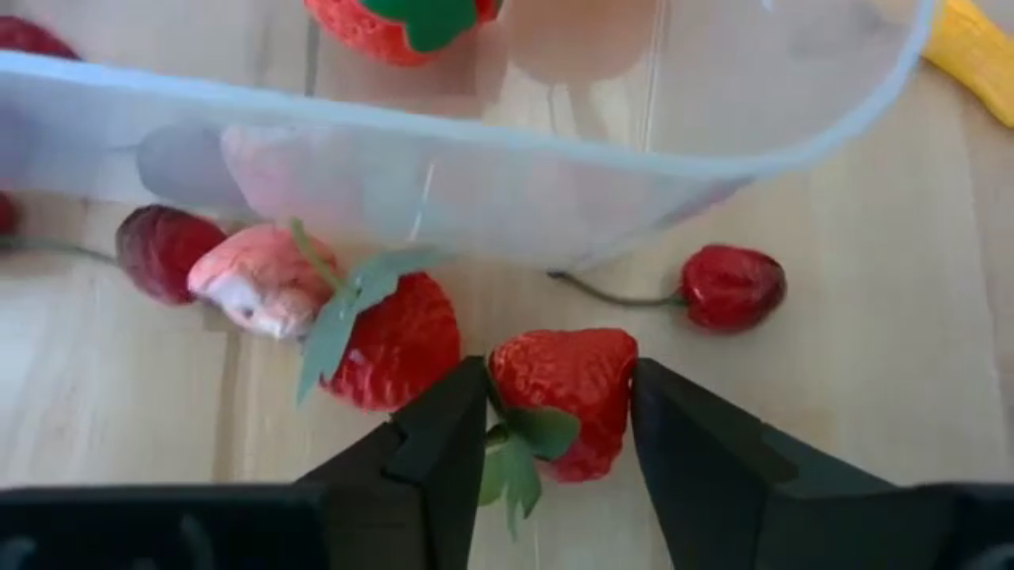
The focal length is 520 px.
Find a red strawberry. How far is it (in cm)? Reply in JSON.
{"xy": [561, 369], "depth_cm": 9.7}
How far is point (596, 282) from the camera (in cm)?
12.8
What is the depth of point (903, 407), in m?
0.12
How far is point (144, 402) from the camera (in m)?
0.12
